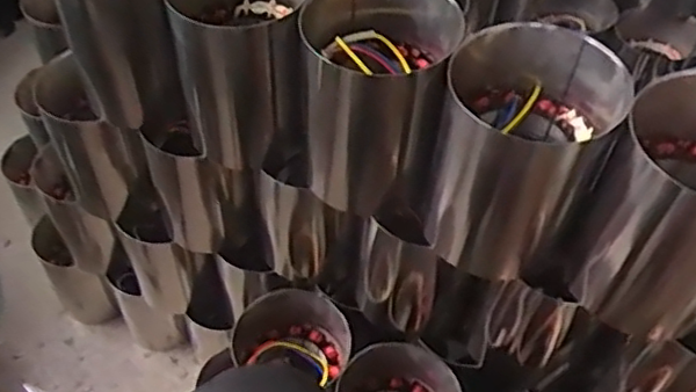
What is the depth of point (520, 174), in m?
0.504
